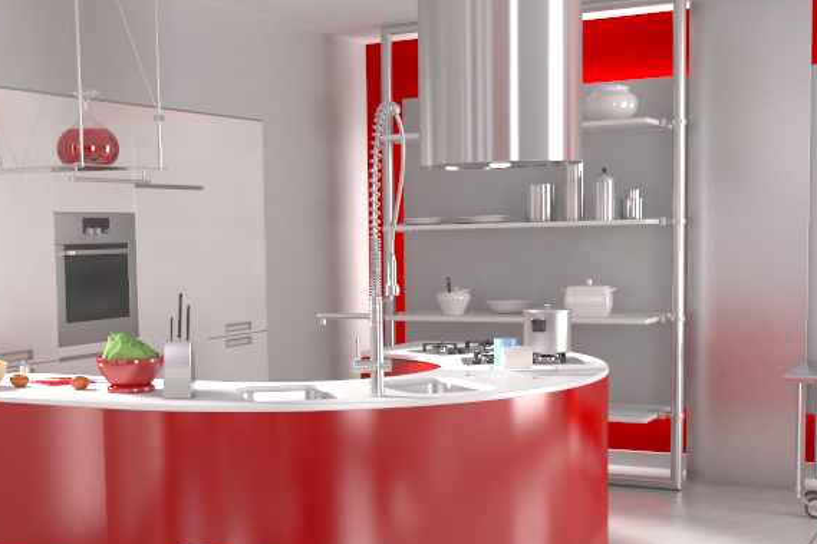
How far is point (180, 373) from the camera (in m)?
4.037
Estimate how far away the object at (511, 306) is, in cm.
723.1
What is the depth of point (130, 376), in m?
4.207
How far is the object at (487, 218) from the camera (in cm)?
703.7
